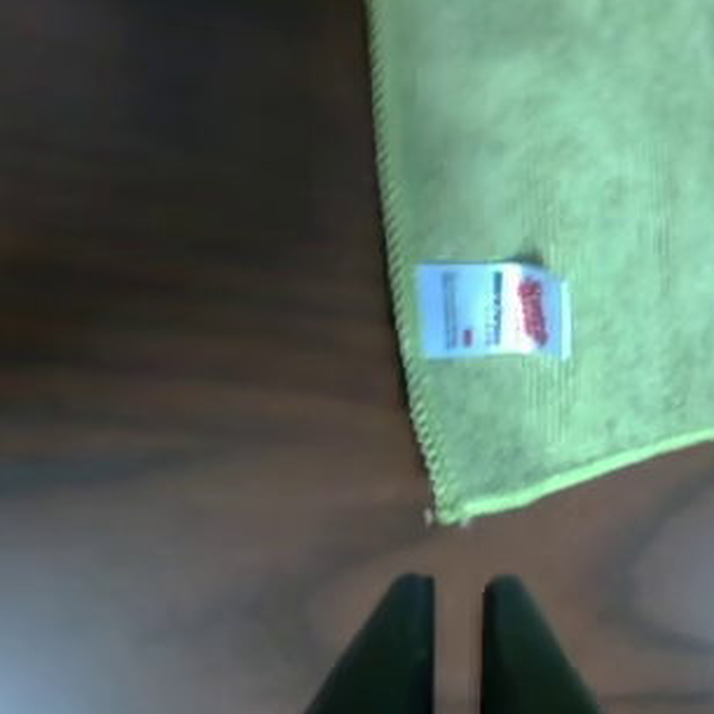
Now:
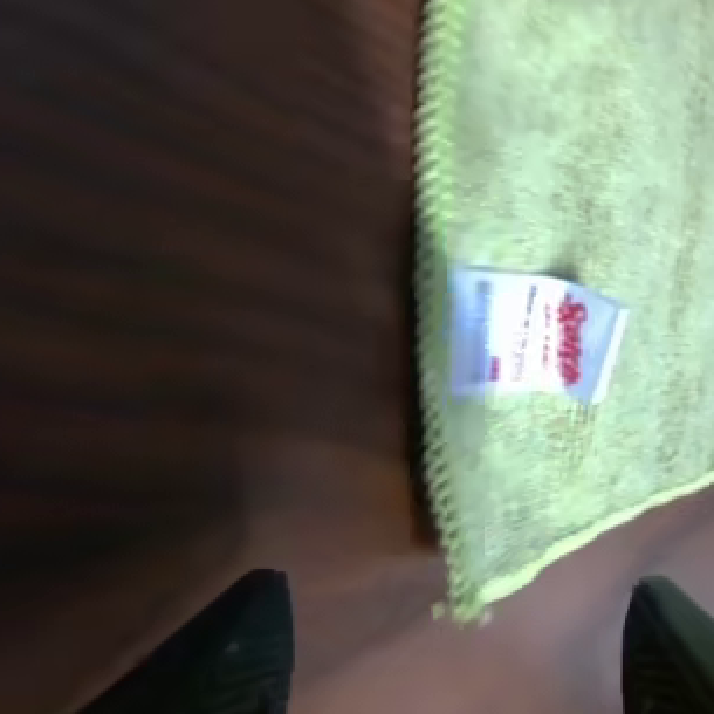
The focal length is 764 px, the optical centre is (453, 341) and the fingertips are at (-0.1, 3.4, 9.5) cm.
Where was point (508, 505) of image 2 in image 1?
[500, 443]
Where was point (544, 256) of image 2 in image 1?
[506, 247]
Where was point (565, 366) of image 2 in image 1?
[535, 332]
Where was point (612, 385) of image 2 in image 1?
[585, 344]
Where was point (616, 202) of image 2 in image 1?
[573, 198]
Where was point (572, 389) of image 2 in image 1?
[545, 350]
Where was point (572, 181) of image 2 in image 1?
[525, 187]
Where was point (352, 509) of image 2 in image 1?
[359, 443]
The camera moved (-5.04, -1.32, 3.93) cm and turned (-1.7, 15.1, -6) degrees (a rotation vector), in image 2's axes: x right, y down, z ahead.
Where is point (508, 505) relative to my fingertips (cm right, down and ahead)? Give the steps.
Match in image 1: (500, 443)
Lens distortion: small
With the camera's turn undone = (500, 443) rotated by (1.7, -15.1, 6) degrees = (287, 415)
Disparity in x = 287 - 508 = -221 px
Pixels from centre = 287 - 453 = -166 px
Depth = (focal length * move right - pixels from centre * move ahead) / disparity = (764 * (-5.04) - (-166) * 3.93) / (-221) = (-3850.56 - (-652.38)) / (-221) = -3198.18 / (-221) = 14.5 cm
Right of the camera = (x - centre x) * depth / focal length = (508 - 453) * 14.5 / 764 = 1.0 cm
Down from the camera = (y - centre y) * depth / focal length = (505 - 341) * 14.5 / 764 = 3.1 cm
From the fingertips = (right, down, depth) - fingertips = (1.0, 3.1, 14.5) - (-0.1, 3.4, 9.5) = (1.1, -0.3, 5.0) cm
Between the fingers? no
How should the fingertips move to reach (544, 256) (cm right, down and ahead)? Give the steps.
Match in image 1: (506, 247)
Lens distortion: small
With the camera's turn undone = (506, 247) rotated by (1.7, -15.1, 6) degrees = (314, 218)
Disparity in x = 314 - 544 = -230 px
Pixels from centre = 314 - 453 = -139 px
Depth = (focal length * move right - pixels from centre * move ahead) / disparity = (764 * (-5.04) - (-139) * 3.93) / (-230) = (-3850.56 - (-546.27)) / (-230) = -3304.29 / (-230) = 14.4 cm
Right of the camera = (x - centre x) * depth / focal length = (544 - 453) * 14.4 / 764 = 1.7 cm
Down from the camera = (y - centre y) * depth / focal length = (256 - 341) * 14.4 / 764 = -1.6 cm
From the fingertips = (right, down, depth) - fingertips = (1.7, -1.6, 14.4) - (-0.1, 3.4, 9.5) = (1.8, -5.0, 4.9) cm
Between the fingers? no
